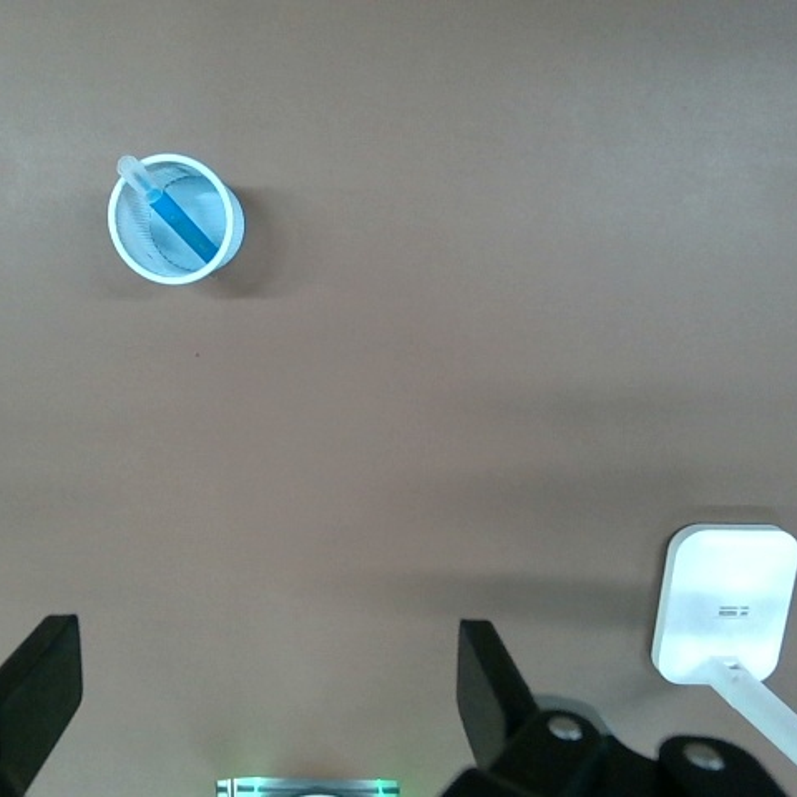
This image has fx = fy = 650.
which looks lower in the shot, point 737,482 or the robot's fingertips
The robot's fingertips.
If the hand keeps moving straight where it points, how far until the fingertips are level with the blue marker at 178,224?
~34.7 centimeters.
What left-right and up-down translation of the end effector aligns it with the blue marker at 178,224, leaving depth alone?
9.2 centimeters to the left, then 15.5 centimeters up.
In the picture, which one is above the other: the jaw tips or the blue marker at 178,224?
The blue marker at 178,224.
